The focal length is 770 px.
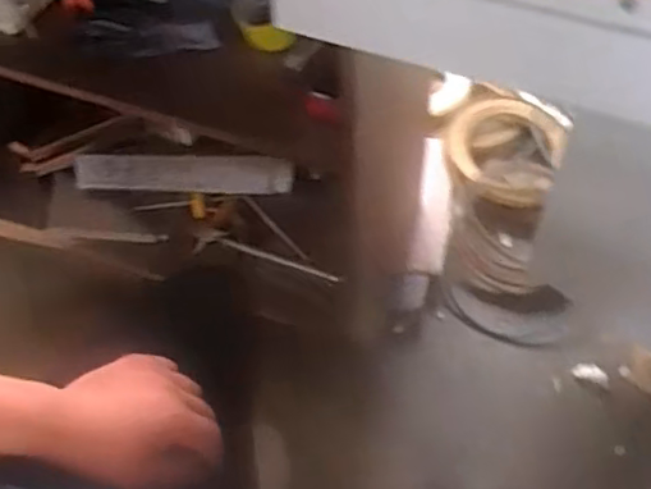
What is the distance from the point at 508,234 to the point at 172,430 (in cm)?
101.9

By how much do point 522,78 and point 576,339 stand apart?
85.8 cm

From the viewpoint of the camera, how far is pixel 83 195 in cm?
139.4

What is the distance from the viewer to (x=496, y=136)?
5.284 ft

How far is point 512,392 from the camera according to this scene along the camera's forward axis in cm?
131.4

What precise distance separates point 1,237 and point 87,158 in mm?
223

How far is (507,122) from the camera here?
63.27 inches

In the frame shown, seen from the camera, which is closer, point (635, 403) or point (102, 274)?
point (635, 403)

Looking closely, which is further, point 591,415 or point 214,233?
point 214,233

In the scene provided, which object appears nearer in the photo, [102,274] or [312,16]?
[312,16]

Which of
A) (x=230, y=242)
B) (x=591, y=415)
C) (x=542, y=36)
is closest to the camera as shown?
(x=542, y=36)

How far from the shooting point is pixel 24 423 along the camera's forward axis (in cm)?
56.7

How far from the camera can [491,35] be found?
1.839ft

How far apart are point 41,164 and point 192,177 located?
300 millimetres

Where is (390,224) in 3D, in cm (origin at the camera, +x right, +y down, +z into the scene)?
(12.2, -3.7, 144.2)

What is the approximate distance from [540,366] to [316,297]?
408mm

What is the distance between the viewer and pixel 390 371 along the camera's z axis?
53.75 inches

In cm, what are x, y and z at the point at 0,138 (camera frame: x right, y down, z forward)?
(-62.8, -20.4, 149.1)

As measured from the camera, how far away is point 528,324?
1386mm

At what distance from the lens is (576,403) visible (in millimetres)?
1281

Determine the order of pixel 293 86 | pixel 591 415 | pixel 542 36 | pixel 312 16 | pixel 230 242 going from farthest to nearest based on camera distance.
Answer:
pixel 230 242, pixel 591 415, pixel 293 86, pixel 312 16, pixel 542 36

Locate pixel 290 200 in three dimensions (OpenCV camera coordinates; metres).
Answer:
(-0.065, -0.083, 1.455)

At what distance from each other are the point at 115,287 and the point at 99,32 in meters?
0.513
